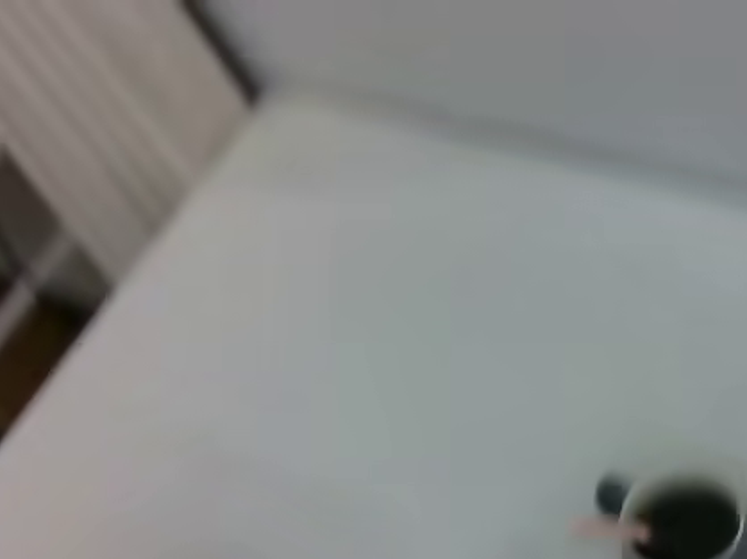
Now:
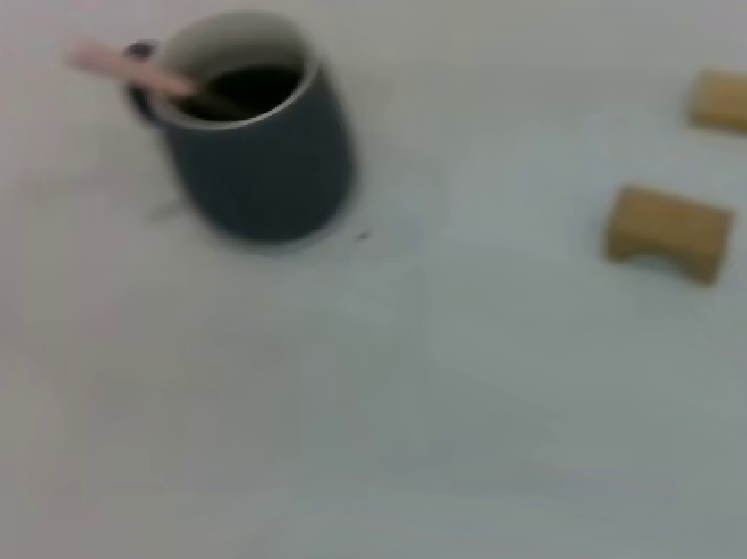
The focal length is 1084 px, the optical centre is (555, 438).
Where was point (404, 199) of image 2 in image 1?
out of view
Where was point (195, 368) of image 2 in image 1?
out of view
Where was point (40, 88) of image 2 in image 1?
[532, 468]
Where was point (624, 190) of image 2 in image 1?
out of view
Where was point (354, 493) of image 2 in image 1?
out of view
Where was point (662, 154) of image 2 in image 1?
out of view
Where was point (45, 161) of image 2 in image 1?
[532, 532]
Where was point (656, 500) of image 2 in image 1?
out of view
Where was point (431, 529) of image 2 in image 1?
out of view
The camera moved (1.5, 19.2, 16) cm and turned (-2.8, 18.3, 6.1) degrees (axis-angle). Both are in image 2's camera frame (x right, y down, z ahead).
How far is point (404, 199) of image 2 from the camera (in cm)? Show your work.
Match in image 1: out of view, so can't triangulate
Estimated depth ~ 57.4 cm
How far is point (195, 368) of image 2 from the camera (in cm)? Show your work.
Match in image 1: out of view, so can't triangulate
Estimated depth ~ 52.9 cm
